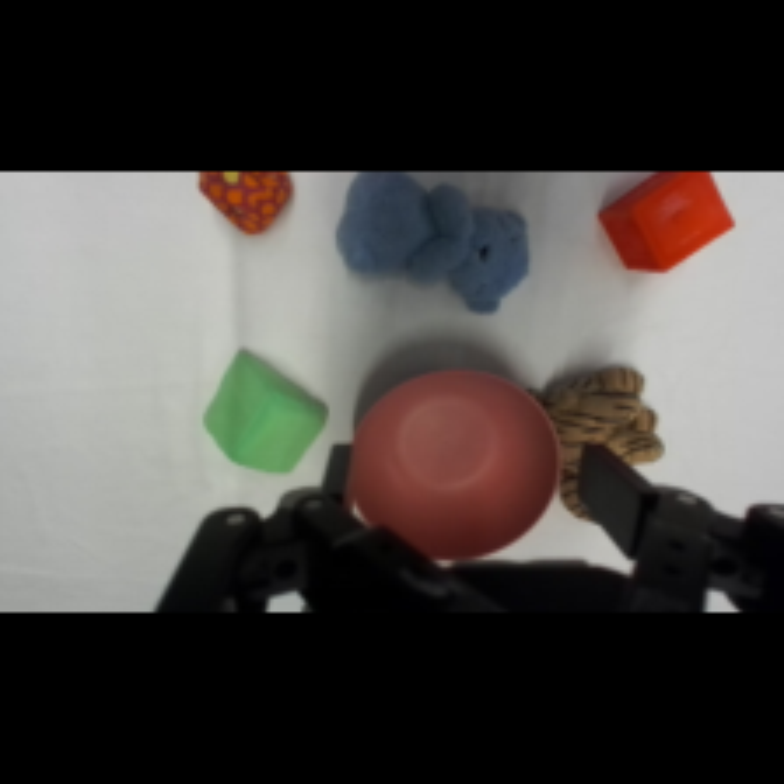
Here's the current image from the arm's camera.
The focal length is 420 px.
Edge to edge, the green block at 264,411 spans 9.8 centimetres.
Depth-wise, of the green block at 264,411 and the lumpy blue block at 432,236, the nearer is the lumpy blue block.
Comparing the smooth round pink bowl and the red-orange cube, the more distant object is the smooth round pink bowl.
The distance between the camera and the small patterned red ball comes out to 29.9 centimetres.
